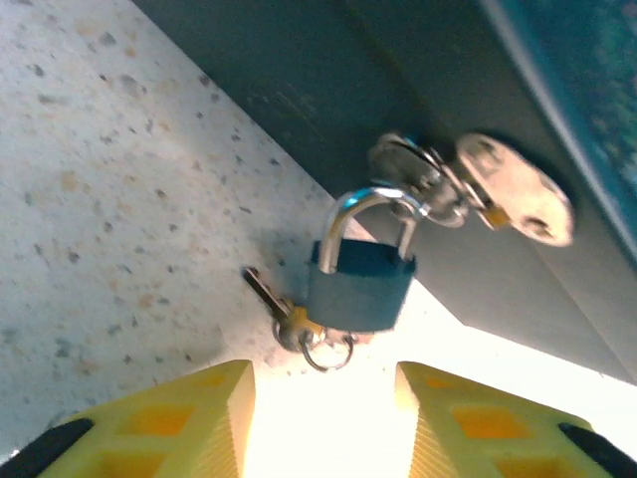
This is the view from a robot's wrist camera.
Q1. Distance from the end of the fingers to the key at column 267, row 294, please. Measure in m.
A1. I estimate 0.03 m.

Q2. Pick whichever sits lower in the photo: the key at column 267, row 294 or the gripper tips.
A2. The gripper tips are lower in the photo.

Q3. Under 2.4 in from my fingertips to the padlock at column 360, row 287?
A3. yes

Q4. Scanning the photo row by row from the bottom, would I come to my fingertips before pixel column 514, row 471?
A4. No.

